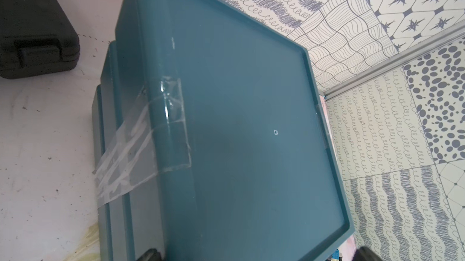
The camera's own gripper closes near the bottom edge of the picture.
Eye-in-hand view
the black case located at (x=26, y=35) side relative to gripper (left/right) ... left
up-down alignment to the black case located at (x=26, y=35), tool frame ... up 9.0 cm
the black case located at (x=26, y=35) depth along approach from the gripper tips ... 15.8 cm
